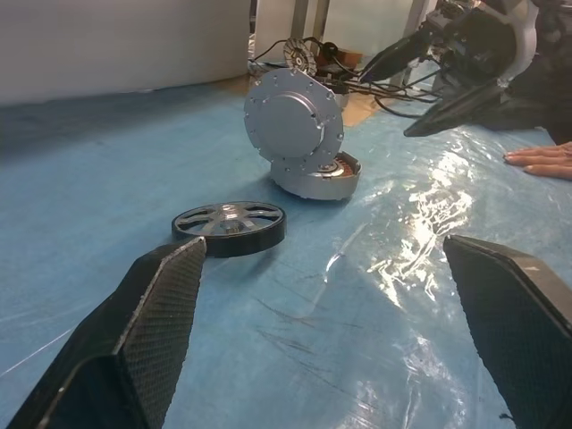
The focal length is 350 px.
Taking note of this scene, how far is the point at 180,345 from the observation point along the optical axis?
0.086 metres

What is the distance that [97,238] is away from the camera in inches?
10.02

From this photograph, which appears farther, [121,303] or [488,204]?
[488,204]

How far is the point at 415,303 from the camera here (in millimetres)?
241

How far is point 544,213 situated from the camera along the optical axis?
39.8cm

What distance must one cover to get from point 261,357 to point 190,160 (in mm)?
263

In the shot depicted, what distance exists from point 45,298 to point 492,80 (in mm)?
337

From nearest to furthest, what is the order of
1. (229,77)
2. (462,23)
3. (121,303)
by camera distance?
(121,303) < (462,23) < (229,77)

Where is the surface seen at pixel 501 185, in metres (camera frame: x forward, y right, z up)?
(0.452, 0.281, 0.042)

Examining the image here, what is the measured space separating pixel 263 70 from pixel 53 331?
0.817 m

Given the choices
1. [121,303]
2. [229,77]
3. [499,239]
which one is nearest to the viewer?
[121,303]

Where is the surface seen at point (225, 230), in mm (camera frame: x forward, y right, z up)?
(238, -41, -8)

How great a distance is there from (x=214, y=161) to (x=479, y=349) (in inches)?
13.74

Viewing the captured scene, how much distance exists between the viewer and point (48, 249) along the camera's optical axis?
9.28 inches

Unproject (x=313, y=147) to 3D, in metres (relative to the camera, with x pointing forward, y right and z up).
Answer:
(0.294, 0.023, 0.058)

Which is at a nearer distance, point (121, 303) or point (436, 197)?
point (121, 303)

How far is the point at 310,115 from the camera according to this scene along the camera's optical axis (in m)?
0.277

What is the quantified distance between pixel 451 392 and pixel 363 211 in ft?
0.620

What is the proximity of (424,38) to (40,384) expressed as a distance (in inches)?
13.37

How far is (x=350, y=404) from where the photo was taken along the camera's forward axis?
0.566 feet

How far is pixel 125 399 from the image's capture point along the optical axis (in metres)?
0.062

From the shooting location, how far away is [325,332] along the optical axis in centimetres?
20.9

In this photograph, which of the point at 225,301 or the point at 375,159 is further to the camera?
the point at 375,159
